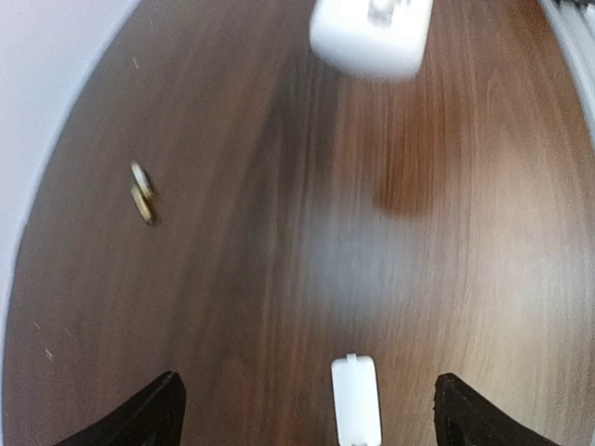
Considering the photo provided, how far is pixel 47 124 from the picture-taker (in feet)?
1.21

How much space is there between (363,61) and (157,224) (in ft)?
0.68

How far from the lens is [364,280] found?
0.19 m

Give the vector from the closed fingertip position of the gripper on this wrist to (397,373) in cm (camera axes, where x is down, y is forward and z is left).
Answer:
(3.3, 7.8, -5.5)

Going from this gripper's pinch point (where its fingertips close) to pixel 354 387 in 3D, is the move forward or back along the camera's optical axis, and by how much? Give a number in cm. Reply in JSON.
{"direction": "forward", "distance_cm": 8.0}

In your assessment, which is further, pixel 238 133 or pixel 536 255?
pixel 238 133

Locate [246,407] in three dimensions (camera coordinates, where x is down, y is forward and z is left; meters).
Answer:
(0.119, 0.188, 0.040)

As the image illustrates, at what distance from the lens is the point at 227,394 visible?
194mm

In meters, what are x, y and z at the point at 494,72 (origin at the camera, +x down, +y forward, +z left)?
(-0.130, 0.201, -0.154)

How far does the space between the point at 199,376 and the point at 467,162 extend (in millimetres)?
242

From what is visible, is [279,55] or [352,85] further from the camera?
[279,55]

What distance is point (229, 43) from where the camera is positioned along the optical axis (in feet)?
0.92

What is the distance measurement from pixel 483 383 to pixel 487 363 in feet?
0.04

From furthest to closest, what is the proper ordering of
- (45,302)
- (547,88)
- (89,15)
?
1. (89,15)
2. (45,302)
3. (547,88)

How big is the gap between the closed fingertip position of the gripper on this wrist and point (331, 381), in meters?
0.10

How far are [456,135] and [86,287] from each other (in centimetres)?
34.8

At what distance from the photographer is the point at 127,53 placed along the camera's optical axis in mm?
340

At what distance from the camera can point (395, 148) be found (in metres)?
0.21

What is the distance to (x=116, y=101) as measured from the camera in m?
0.31

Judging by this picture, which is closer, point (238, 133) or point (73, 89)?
point (238, 133)

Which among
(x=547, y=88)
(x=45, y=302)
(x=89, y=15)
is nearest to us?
(x=547, y=88)

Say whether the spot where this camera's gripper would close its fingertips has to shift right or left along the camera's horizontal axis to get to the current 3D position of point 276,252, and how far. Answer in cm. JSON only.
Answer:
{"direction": "left", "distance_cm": 2.1}

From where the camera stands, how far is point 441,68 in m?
0.21

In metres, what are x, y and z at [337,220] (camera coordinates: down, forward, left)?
(-0.008, 0.204, -0.021)

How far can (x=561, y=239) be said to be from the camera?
0.529 feet

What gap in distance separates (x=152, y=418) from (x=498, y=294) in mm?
190

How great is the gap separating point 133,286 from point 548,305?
31.2cm
